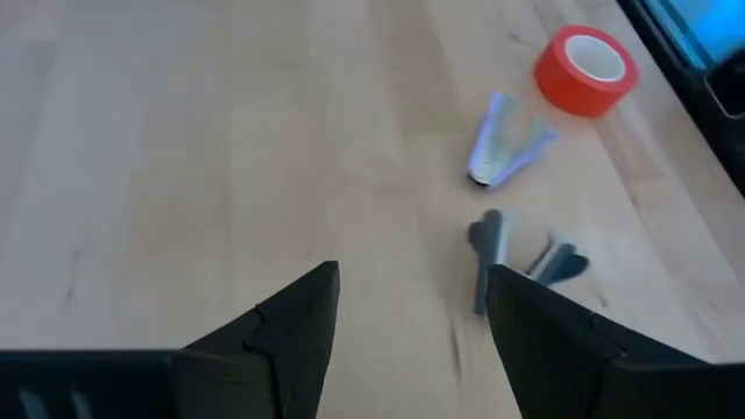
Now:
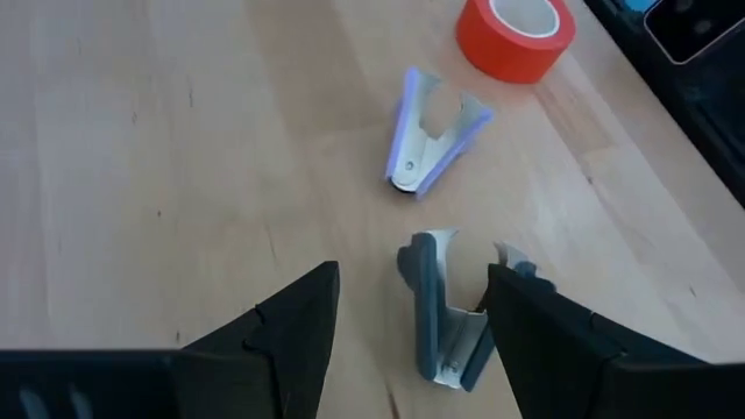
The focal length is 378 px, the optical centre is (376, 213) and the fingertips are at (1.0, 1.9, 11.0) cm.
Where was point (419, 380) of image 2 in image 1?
[475, 317]
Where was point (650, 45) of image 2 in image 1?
[707, 99]
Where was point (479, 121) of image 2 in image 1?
[545, 139]
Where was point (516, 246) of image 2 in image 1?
[562, 232]
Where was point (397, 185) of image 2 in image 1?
[475, 178]
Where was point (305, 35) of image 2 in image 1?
[415, 58]
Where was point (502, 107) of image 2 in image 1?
[565, 133]
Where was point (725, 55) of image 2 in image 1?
out of view
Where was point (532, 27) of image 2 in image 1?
[599, 71]
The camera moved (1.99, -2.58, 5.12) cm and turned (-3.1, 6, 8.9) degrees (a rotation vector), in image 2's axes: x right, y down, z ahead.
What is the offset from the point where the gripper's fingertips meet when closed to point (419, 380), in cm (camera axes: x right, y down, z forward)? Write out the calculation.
Same point in image 1: (475, 317)
Lens distortion: small
With the camera's turn undone = (475, 317) rotated by (3.1, -6, -8.9) degrees = (446, 280)
Shift in y = 280 - 380 = -100 px
Pixels from centre = 280 - 213 = 67 px
Depth = (focal length * move down - pixels from centre * move ahead) / shift = (378 * (-2.58) - 67 * 5.12) / (-100) = (-975.24 - 343.04) / (-100) = -1318.28 / (-100) = 13.2 cm
Right of the camera = (x - centre x) * depth / focal length = (419 - 376) * 13.2 / 378 = 1.5 cm
Down from the camera = (y - centre y) * depth / focal length = (380 - 213) * 13.2 / 378 = 5.8 cm
From the fingertips = (right, down, depth) - fingertips = (1.5, 5.8, 13.2) - (1.0, 1.9, 11.0) = (0.5, 3.9, 2.2) cm
Would the fingertips close on that exact spot? no
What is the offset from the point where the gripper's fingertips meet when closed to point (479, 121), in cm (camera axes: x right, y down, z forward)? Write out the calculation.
Same point in image 1: (545, 139)
Lens distortion: small
With the camera's turn undone = (545, 139) rotated by (3.1, -6, -8.9) degrees = (487, 99)
Shift in y = 99 - 121 = -22 px
Pixels from centre = 99 - 213 = -114 px
Depth = (focal length * move down - pixels from centre * move ahead) / shift = (378 * (-2.58) - (-114) * 5.12) / (-22) = (-975.24 - (-583.68)) / (-22) = -391.56 / (-22) = 17.8 cm
Right of the camera = (x - centre x) * depth / focal length = (479 - 376) * 17.8 / 378 = 4.9 cm
Down from the camera = (y - centre y) * depth / focal length = (121 - 213) * 17.8 / 378 = -4.3 cm
From the fingertips = (right, down, depth) - fingertips = (4.9, -4.3, 17.8) - (1.0, 1.9, 11.0) = (3.9, -6.2, 6.8) cm
Would the fingertips close on that exact spot? no
